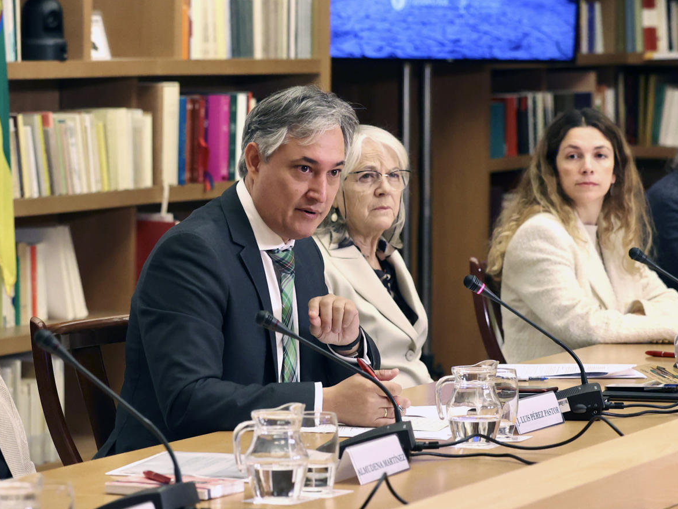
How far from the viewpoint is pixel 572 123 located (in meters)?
7.27

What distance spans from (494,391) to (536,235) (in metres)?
2.77

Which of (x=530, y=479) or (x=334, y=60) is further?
(x=334, y=60)

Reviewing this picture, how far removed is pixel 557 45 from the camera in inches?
441

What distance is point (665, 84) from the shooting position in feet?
40.8

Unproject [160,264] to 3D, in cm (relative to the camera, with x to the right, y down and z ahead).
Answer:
(-31, 2, 454)

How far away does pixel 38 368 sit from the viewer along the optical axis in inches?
189

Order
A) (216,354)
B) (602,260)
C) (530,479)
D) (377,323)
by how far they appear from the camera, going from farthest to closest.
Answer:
1. (602,260)
2. (377,323)
3. (216,354)
4. (530,479)

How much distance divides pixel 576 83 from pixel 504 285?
577 centimetres

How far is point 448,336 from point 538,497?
28.9 feet

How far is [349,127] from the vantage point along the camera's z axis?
5.01 metres

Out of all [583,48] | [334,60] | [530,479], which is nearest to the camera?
[530,479]

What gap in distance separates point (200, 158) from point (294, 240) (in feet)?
12.0

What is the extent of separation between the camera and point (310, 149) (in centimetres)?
477

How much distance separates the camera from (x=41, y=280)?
26.3 feet

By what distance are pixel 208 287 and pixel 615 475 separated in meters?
1.44

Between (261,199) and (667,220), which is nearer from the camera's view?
(261,199)

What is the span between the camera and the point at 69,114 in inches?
310

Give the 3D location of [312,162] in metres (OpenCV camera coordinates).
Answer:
(-0.05, -0.17, 4.77)

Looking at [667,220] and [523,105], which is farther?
[523,105]

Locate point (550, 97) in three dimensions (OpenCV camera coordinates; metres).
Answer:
(0.97, -0.72, 11.94)

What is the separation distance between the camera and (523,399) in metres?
4.20

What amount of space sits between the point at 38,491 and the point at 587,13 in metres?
9.85
